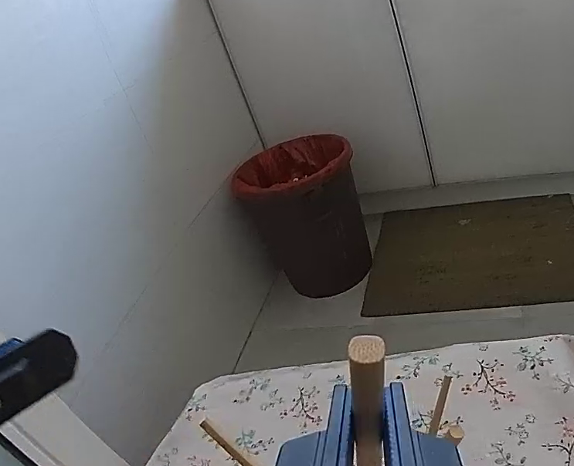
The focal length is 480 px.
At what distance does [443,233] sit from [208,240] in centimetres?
55.3

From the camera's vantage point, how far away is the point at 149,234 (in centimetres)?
82.1

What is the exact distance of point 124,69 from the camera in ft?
2.573

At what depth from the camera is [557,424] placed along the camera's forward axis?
36.6cm

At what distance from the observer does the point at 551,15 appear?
2.603ft

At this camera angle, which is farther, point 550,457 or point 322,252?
point 322,252

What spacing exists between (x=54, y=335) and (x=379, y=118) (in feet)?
3.350

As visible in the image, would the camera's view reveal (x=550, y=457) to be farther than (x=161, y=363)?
No

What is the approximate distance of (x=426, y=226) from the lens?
1151 mm

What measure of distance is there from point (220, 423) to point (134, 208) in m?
0.415

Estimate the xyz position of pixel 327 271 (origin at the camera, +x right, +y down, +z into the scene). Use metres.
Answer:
(0.088, 0.085, 1.043)

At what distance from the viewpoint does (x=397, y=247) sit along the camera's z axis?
1.129m

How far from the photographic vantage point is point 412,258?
1070mm

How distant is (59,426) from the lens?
1.506 feet

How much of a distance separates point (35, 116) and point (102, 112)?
5.57 inches

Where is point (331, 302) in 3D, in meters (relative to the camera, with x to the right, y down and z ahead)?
(0.099, 0.156, 1.055)

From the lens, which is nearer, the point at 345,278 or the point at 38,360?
the point at 38,360
